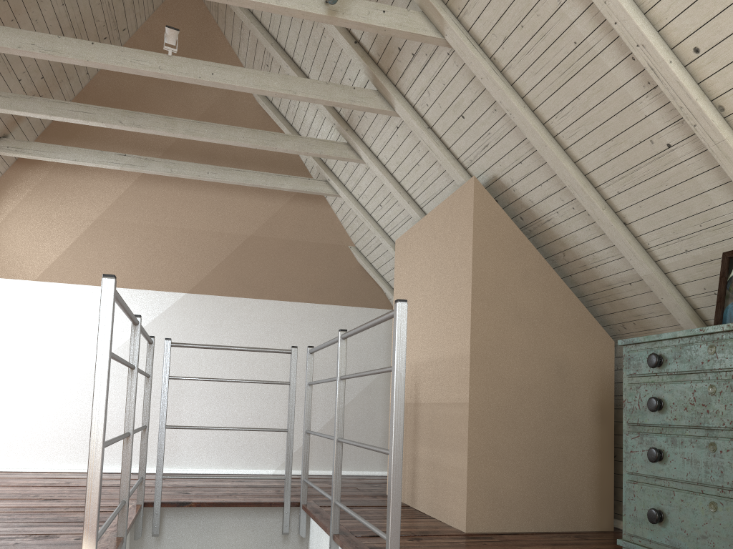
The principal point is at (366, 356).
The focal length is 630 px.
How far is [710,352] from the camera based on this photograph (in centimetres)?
173

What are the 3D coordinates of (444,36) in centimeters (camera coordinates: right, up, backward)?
(29, 118, -231)

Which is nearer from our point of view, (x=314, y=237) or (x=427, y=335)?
(x=427, y=335)

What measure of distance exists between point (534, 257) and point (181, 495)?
2189 millimetres

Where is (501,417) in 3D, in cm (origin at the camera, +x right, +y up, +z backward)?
(58, -27, -271)

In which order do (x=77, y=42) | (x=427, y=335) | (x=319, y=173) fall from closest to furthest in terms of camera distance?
(x=77, y=42), (x=427, y=335), (x=319, y=173)

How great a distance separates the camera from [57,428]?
4.29 metres

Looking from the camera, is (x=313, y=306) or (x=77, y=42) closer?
(x=77, y=42)

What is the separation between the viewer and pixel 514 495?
2.70 meters

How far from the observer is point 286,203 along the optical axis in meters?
4.35

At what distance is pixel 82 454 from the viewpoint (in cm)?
431

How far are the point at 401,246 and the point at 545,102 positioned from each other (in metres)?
1.57

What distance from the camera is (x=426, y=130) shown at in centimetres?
286

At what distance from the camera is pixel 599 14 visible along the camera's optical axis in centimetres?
184

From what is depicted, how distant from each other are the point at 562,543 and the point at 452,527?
1.55ft

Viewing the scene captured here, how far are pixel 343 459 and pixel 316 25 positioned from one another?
2969 mm

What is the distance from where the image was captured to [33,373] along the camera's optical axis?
4.27 m

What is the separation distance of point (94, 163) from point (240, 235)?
1.06 meters

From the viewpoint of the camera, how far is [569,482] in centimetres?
277

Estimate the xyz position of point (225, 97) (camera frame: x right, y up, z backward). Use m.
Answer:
(-0.88, 1.61, -3.92)

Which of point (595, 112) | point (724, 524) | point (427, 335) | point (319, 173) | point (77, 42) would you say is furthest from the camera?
point (319, 173)

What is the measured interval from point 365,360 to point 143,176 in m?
2.04

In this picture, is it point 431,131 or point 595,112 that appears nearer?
point 595,112
